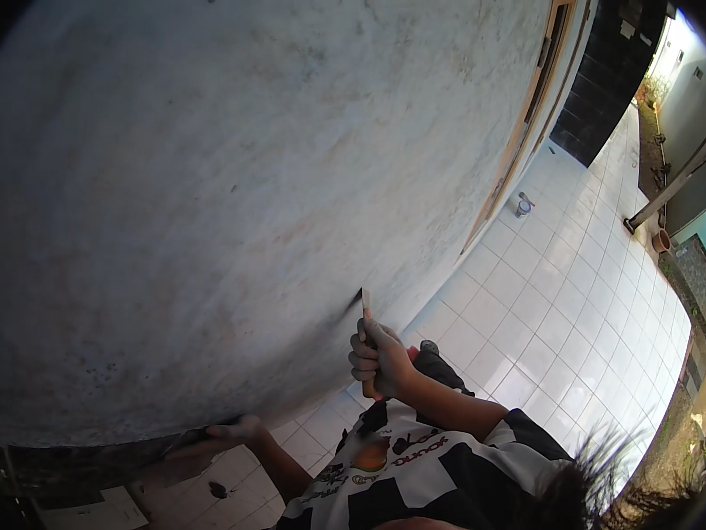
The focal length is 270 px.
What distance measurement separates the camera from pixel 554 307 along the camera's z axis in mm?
1822

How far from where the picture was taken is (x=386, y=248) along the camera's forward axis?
0.373 meters

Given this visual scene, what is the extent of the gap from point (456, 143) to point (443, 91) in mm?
118

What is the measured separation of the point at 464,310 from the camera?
1943 mm

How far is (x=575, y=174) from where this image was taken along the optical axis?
211.7 cm

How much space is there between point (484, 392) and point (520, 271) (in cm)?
101.0

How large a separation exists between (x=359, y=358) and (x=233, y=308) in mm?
248

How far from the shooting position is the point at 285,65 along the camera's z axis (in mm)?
90

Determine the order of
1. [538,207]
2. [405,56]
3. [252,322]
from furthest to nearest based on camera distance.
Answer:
[538,207]
[252,322]
[405,56]

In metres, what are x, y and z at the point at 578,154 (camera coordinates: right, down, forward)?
(2.653, -1.321, 2.167)

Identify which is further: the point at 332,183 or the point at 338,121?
the point at 332,183

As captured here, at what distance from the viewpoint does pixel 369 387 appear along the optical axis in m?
0.379

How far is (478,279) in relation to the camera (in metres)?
1.972

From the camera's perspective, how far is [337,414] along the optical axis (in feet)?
6.202

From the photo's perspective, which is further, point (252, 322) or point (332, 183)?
point (252, 322)

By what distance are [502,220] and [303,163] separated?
2341mm

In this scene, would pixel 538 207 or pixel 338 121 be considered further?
pixel 538 207

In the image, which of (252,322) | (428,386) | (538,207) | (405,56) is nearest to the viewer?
(405,56)

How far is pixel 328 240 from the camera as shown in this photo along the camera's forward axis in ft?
0.752

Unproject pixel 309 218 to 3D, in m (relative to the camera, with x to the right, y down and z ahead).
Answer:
(-0.030, -0.032, 0.186)

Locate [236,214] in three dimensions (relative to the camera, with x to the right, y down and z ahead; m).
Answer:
(-0.060, -0.026, 0.130)

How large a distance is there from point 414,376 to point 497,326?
1845mm

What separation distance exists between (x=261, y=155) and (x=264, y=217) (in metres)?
0.042
